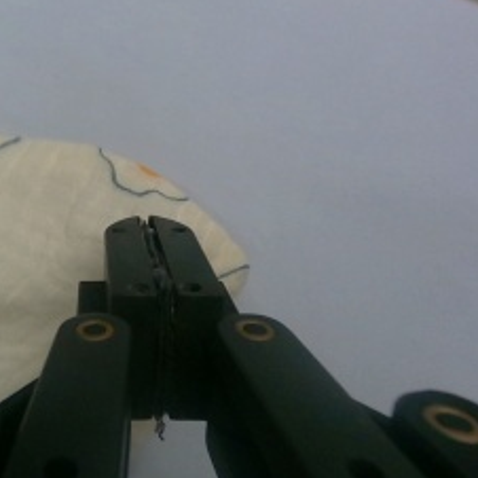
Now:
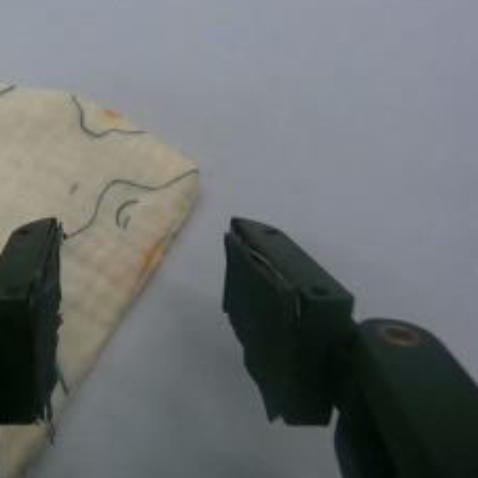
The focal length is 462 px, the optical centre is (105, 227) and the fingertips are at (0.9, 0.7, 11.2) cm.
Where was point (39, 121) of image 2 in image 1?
[59, 176]
